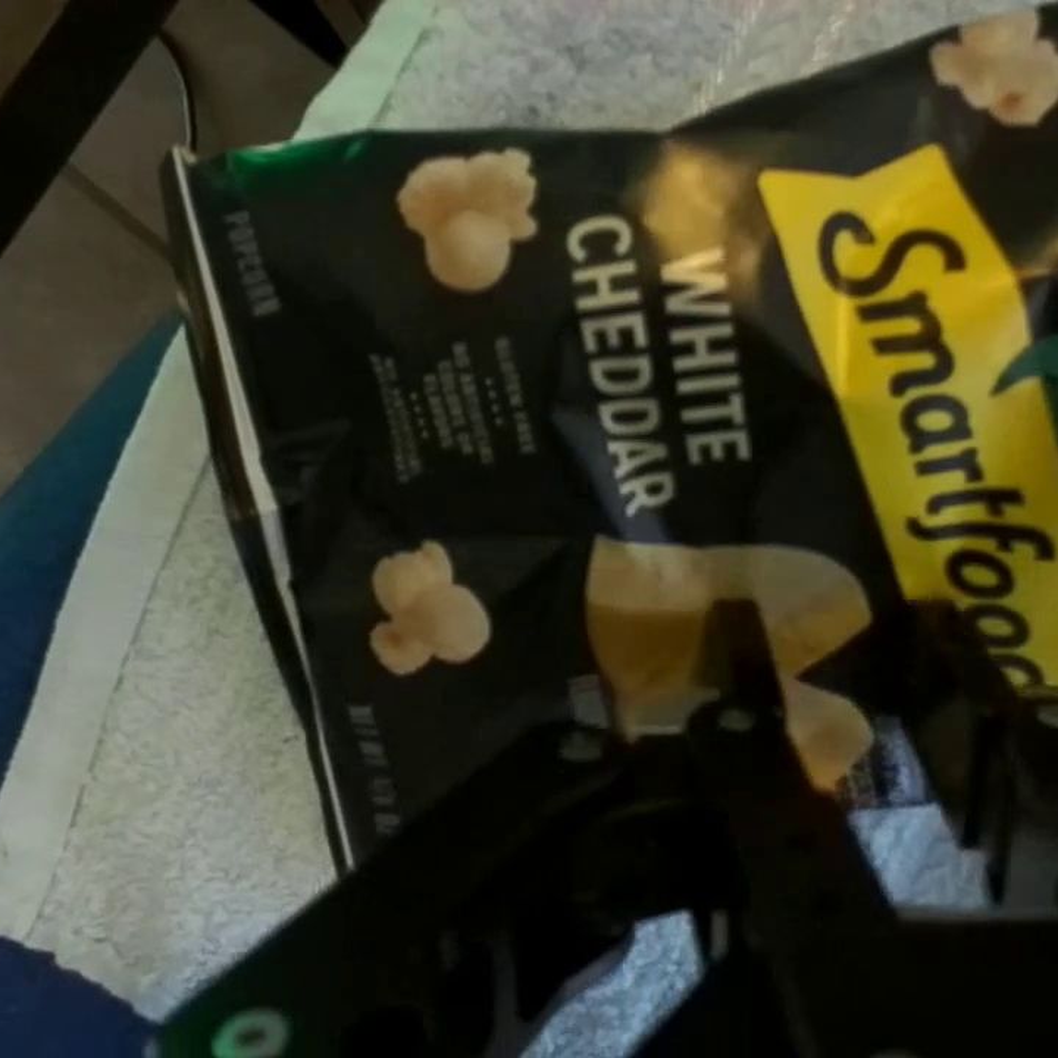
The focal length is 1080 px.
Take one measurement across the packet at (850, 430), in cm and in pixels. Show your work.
Physical size ~ 10.3 cm
Endpoints: (792, 84), (912, 799)
Size in the image = sqrt((912 - 792)**2 + (799 - 84)**2) = 725 px
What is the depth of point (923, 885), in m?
0.194
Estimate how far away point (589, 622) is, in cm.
15.5
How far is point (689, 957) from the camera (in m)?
0.193
